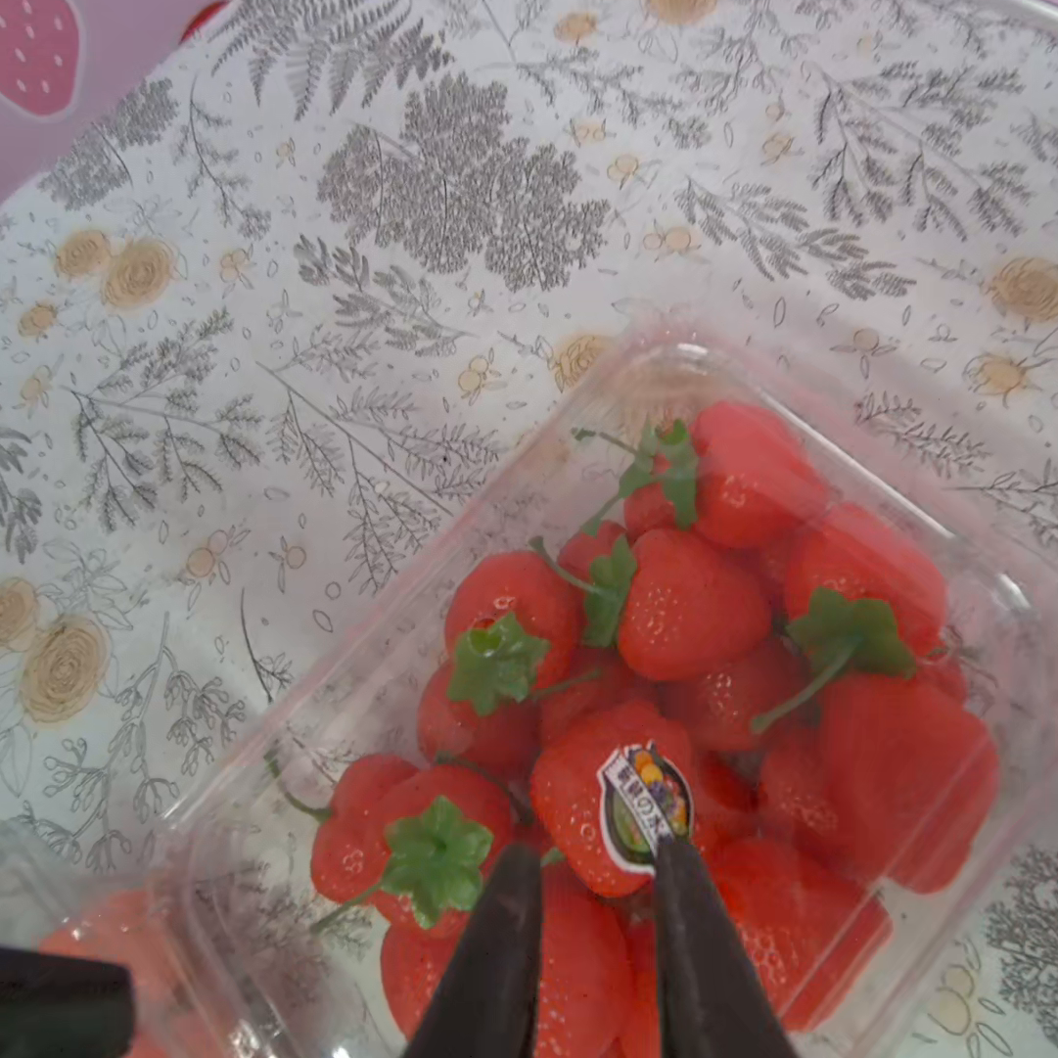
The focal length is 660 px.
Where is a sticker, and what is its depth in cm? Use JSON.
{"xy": [645, 790], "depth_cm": 13.4}
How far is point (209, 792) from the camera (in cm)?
24.0
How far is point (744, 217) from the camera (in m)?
0.29
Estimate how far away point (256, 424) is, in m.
0.29
